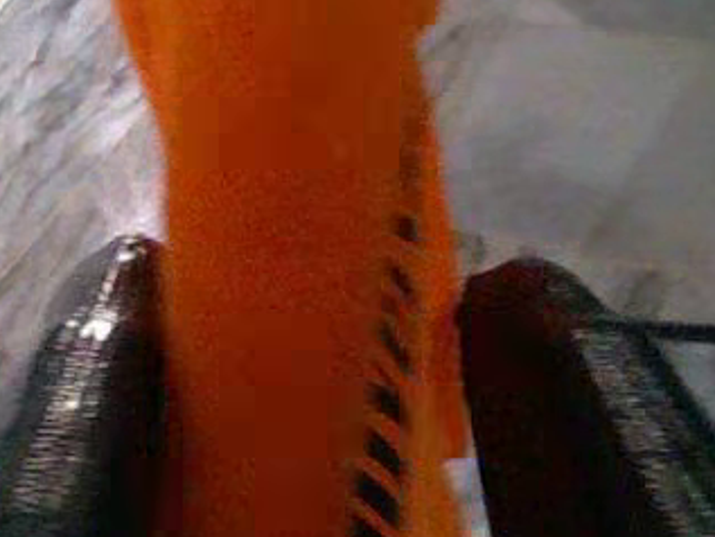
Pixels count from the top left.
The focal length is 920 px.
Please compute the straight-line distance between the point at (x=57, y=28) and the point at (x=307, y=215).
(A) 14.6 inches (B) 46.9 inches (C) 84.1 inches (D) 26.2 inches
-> (B)
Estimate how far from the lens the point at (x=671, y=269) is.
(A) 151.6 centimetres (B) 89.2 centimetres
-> (B)
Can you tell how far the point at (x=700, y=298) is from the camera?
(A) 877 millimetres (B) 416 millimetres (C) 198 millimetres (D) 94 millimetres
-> (A)
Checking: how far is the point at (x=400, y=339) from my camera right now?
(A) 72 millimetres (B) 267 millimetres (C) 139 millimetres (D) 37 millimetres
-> (A)
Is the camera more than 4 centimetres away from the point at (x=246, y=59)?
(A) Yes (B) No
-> (A)
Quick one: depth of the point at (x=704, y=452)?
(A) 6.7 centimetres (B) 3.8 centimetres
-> (A)
